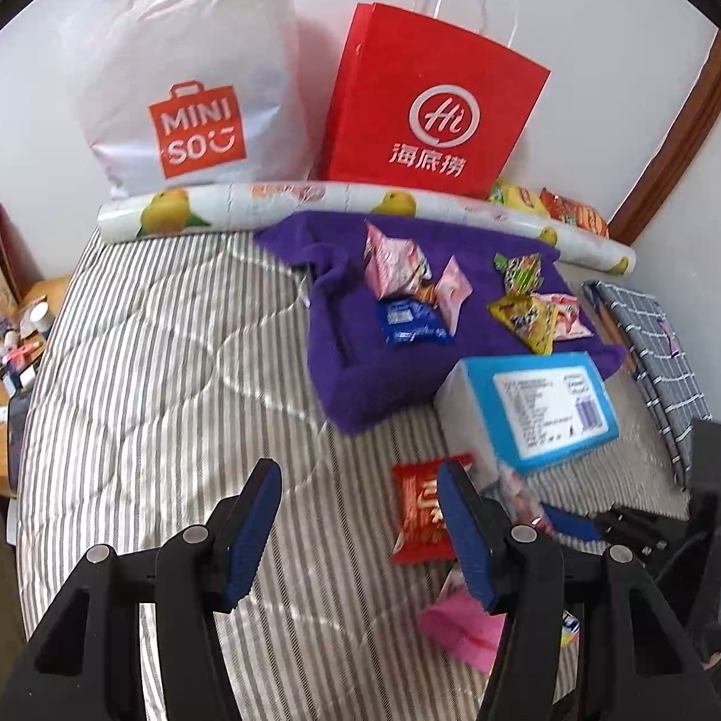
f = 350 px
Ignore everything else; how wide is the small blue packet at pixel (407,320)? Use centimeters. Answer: 5.5 centimeters
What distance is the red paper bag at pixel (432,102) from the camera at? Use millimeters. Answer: 290 millimeters
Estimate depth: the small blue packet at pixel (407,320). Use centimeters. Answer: 30.2 centimeters
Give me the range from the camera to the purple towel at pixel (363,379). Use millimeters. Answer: 236 millimeters
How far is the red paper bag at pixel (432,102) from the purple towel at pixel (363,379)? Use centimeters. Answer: 32.0 centimeters
